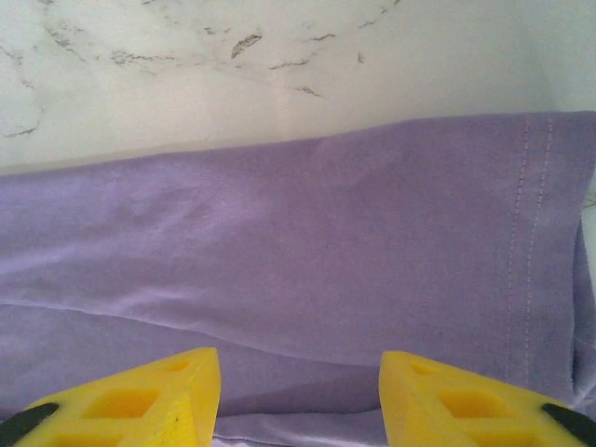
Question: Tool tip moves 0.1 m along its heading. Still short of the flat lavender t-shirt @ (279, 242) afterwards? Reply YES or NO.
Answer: NO

